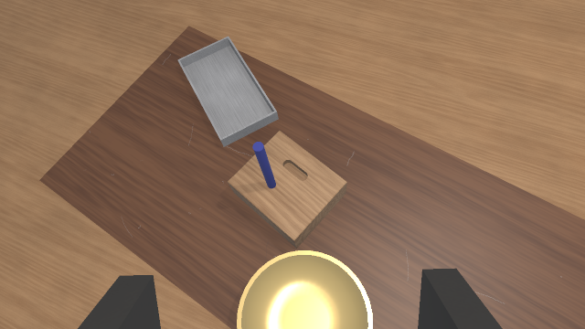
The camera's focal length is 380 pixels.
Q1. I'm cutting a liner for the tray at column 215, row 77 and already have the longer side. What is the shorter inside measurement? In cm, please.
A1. 5.2

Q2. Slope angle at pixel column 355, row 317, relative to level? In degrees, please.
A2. 47

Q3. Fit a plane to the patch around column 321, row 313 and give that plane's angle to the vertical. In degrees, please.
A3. 90

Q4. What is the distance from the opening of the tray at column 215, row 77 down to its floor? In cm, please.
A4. 1.0

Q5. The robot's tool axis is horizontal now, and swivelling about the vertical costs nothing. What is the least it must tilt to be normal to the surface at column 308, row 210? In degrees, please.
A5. 90

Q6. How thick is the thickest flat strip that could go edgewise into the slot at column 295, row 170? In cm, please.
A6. 0.8

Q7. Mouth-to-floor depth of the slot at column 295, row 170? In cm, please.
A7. 0.6

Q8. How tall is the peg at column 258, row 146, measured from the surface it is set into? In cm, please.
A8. 6.2

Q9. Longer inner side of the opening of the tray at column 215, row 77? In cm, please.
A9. 10.0

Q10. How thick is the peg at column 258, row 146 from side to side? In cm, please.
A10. 0.7

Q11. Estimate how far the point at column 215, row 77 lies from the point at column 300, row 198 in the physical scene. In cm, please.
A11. 16.0

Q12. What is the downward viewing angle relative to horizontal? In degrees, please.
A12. 65

